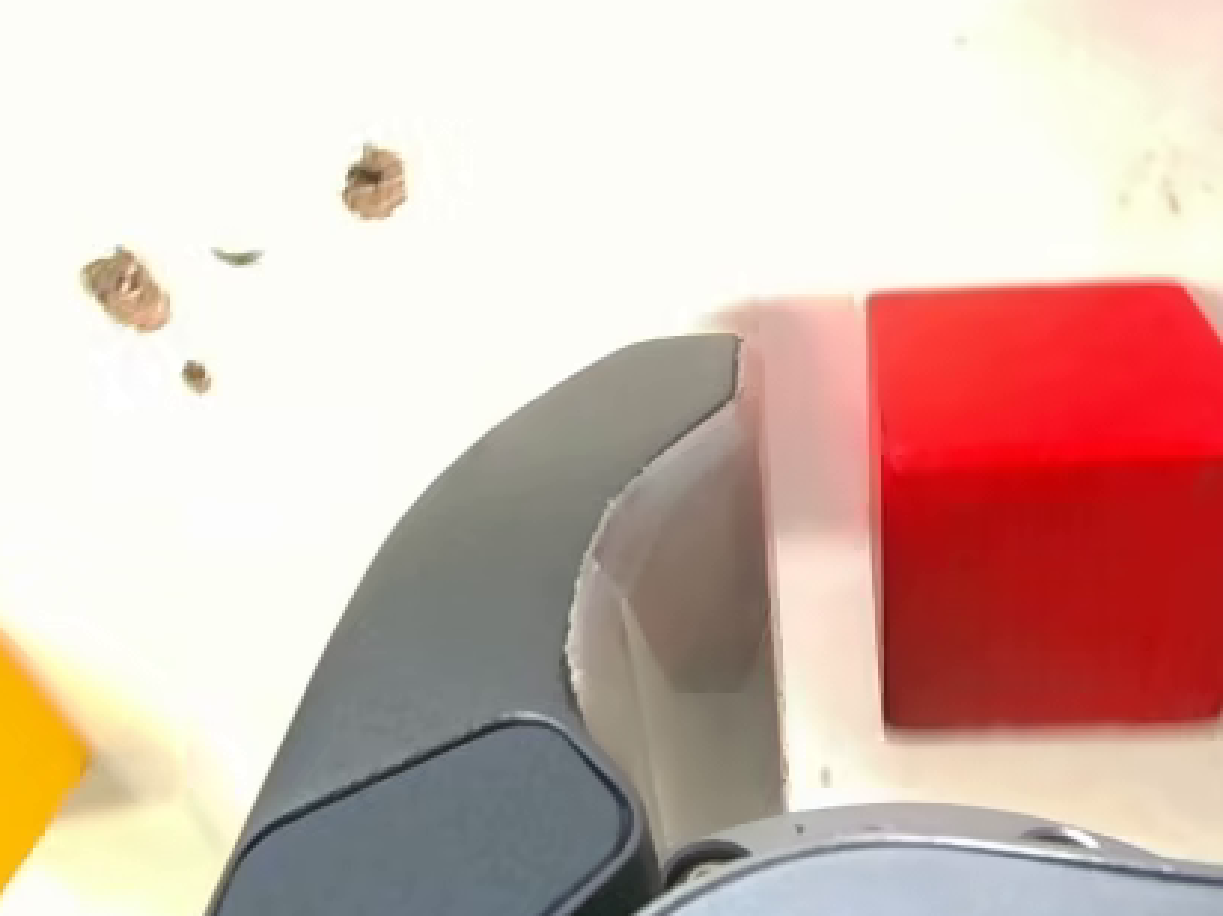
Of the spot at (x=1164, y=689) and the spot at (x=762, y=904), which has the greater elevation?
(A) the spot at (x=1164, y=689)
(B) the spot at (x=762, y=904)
B
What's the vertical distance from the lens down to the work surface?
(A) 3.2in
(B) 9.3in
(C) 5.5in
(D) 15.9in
C
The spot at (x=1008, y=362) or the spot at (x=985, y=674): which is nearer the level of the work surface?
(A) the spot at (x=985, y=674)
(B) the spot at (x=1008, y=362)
B
